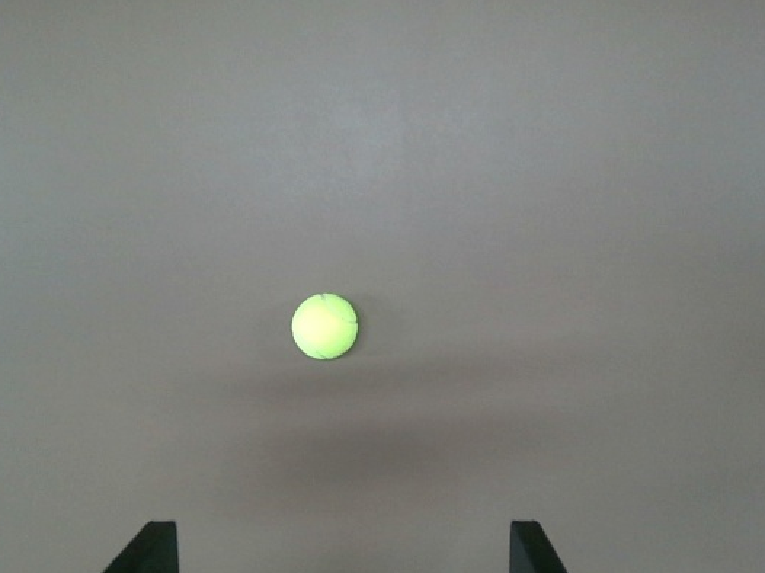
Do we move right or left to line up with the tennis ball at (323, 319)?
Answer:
Left, as far as I can tell.
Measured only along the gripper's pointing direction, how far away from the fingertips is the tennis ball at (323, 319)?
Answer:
39.2cm more.
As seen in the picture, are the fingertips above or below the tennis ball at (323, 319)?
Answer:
The fingertips appear below the tennis ball at (323, 319) in the picture.
